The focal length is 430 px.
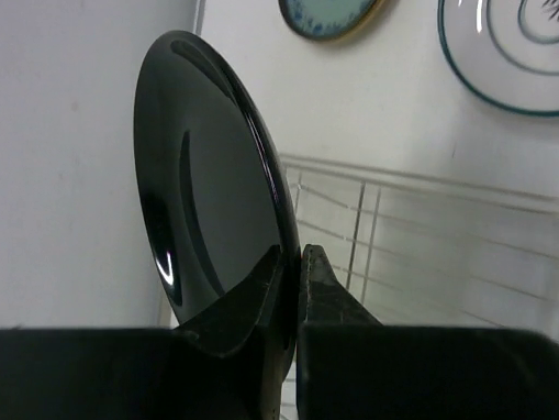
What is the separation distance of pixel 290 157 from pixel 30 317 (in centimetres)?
47.6

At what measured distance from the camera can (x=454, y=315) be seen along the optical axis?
34.4cm

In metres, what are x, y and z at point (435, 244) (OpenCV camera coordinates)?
(0.133, 0.029, 0.357)

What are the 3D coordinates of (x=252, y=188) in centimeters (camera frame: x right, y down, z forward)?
(-1.0, -0.9, 16.6)

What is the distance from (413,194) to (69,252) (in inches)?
21.05

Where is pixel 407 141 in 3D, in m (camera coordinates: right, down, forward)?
(0.115, -0.062, 0.377)

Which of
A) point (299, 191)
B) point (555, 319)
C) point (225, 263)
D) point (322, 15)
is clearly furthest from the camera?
point (299, 191)

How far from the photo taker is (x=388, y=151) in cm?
39.3

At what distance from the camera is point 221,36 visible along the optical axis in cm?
59.0

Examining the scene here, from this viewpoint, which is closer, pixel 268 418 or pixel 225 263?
pixel 268 418

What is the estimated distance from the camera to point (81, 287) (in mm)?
695

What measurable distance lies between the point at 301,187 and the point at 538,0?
0.273 meters

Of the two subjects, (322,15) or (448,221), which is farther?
(322,15)

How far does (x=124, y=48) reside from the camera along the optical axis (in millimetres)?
636

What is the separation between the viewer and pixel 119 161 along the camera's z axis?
67.7cm

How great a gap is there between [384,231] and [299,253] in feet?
0.905

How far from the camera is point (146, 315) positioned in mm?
777

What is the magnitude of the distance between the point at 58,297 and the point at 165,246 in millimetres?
527

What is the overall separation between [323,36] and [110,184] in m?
0.422

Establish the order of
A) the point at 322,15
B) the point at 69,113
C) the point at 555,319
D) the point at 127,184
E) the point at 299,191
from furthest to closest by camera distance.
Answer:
the point at 127,184, the point at 69,113, the point at 299,191, the point at 322,15, the point at 555,319

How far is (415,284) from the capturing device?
37.0 cm

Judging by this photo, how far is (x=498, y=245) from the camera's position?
1.044ft
